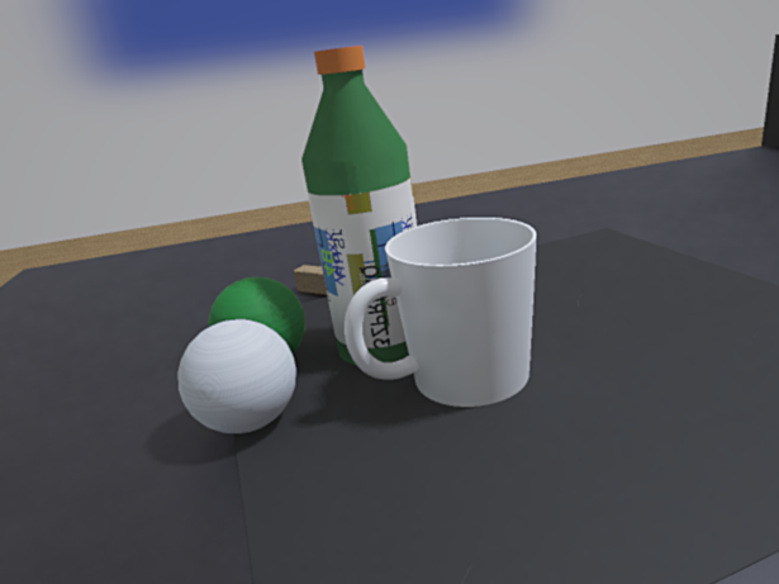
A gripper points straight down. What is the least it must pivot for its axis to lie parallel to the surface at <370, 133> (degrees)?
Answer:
28
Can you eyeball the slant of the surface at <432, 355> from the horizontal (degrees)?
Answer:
85
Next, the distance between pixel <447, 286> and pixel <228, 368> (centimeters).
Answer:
12.6
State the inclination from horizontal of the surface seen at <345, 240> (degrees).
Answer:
90
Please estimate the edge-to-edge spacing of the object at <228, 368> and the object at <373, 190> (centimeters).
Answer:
5.0
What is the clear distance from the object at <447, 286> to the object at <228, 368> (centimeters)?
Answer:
3.6
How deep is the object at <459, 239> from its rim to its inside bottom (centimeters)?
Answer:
8.7
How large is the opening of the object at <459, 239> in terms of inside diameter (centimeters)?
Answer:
8.5
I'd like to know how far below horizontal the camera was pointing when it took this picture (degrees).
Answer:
22
